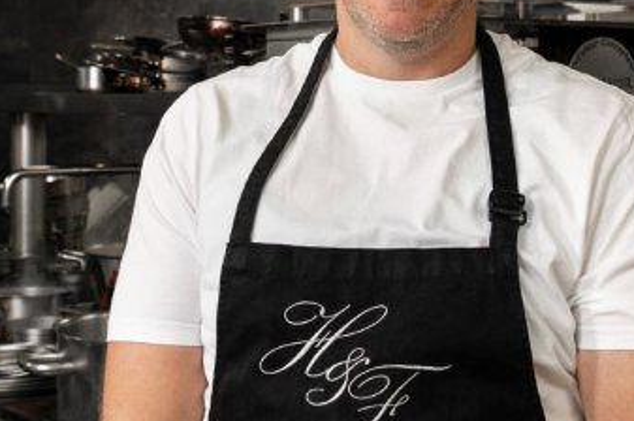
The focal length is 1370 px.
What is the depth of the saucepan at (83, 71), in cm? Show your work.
Opposite edges: (55, 58), (105, 68)
Real size ~ 15.8 cm
Size in the image = sqrt((105 - 55)**2 + (68 - 58)**2) = 51 px
Distance from the camera = focal length * real size / size in the image = 1370 * 15.8 / 51 = 424.4 cm
